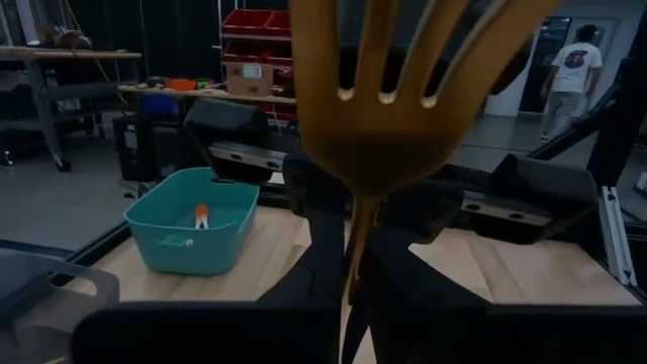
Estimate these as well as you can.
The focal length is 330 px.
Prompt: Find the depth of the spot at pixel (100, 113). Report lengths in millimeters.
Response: About 3383 millimeters.

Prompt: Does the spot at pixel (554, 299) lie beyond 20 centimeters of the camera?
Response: Yes.

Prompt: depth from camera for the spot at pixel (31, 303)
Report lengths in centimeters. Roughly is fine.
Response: About 34 centimeters.

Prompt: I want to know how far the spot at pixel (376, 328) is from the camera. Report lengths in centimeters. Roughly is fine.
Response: About 8 centimeters.

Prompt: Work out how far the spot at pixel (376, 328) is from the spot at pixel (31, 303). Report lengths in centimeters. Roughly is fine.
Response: About 42 centimeters.

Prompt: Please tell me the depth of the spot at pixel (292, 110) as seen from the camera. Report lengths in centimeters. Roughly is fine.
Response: About 324 centimeters.

